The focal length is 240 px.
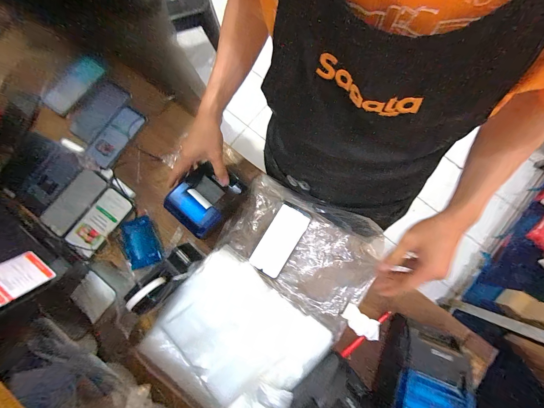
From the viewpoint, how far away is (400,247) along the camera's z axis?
0.364m

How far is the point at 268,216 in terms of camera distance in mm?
554

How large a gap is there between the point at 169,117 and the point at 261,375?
2.057ft

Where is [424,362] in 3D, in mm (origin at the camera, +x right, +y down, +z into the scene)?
(271, 281, 422)

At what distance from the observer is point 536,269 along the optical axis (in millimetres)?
1081

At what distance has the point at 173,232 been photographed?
0.556 m

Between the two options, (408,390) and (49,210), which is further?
(49,210)

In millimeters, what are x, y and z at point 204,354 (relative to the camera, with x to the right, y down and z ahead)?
(-136, 304, 479)

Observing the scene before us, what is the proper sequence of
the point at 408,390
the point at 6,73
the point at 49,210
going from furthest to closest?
the point at 6,73
the point at 49,210
the point at 408,390

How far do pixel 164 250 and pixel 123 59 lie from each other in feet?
1.720

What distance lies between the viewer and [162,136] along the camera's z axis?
1.964ft

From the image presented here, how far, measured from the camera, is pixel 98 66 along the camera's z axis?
2.009 feet

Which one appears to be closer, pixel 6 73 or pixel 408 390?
pixel 408 390

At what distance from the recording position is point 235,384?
0.475 metres

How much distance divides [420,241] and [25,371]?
676 millimetres

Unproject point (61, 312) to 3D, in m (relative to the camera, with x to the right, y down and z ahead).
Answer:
(-0.422, 0.218, 0.476)

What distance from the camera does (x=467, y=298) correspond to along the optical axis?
3.690ft

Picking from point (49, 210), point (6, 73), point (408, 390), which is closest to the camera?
point (408, 390)

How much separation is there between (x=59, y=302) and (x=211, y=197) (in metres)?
0.370

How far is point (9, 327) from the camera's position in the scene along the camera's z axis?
41.0 centimetres

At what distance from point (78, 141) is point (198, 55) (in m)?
1.094

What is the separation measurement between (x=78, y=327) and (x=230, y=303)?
0.304 meters

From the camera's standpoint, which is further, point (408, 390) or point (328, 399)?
point (328, 399)
